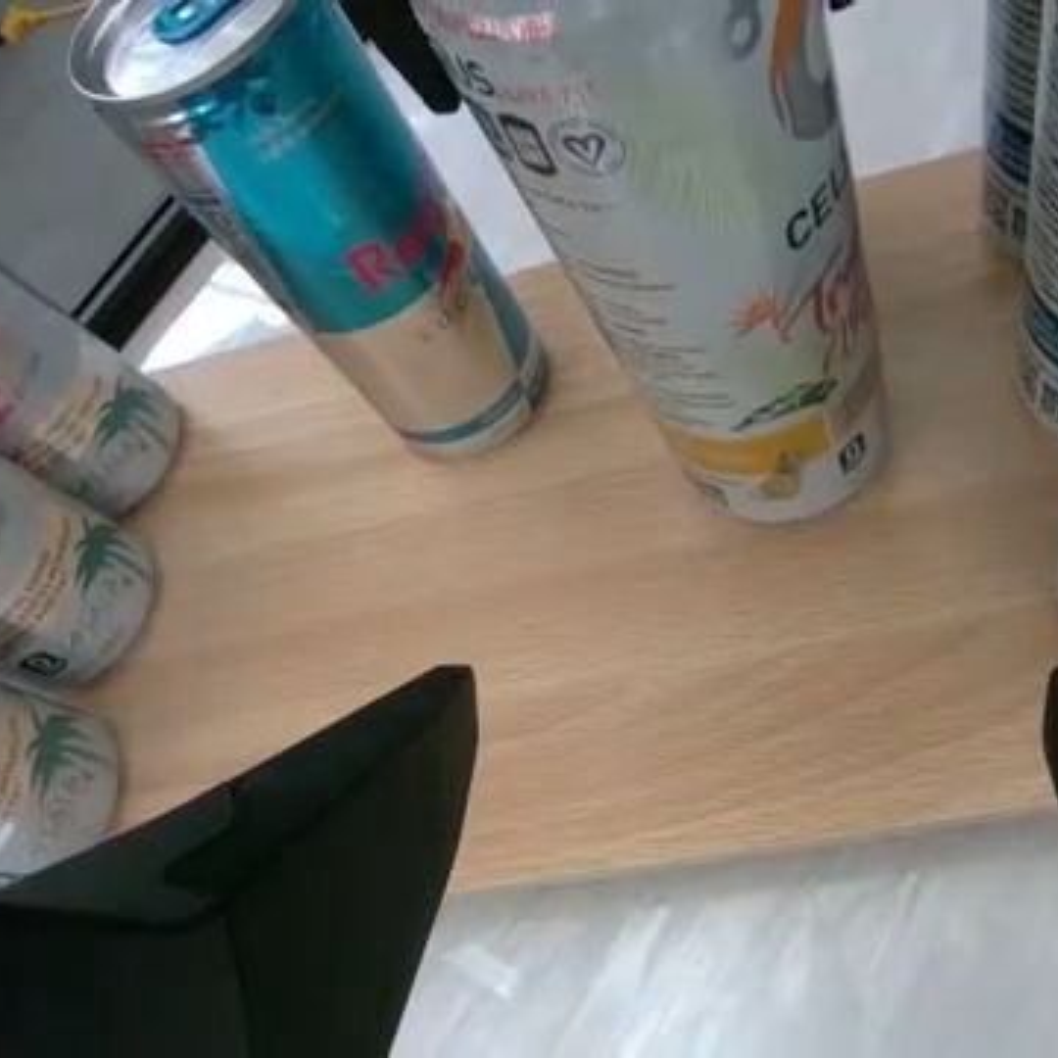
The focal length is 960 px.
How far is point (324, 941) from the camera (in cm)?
7.0
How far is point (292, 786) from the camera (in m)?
0.07
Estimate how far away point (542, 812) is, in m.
0.24
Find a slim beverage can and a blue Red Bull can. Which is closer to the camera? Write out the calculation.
Slim beverage can: pixel (653, 107), depth ≈ 13.6 cm
Blue Red Bull can: pixel (230, 83), depth ≈ 17.8 cm
Comparison: 13.6 < 17.8
Closer: slim beverage can
